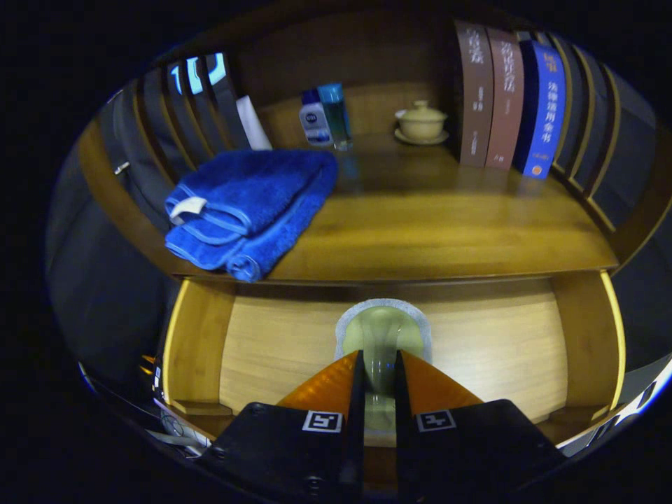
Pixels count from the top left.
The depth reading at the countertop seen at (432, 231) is 18.7 centimetres.
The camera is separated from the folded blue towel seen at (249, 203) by 19.4 centimetres.
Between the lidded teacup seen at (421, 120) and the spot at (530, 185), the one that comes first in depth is the spot at (530, 185).
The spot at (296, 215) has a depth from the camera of 22.2 centimetres.
